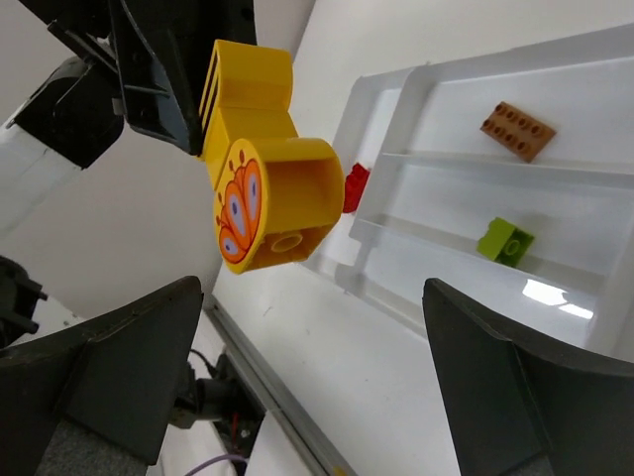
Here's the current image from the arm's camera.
What's the left-right separation from the fingertips to the lime green brick, in m? Positive means right.

+0.144

The lime green brick: how far in front of the fingers, along the direction the hand points, in m?

0.107

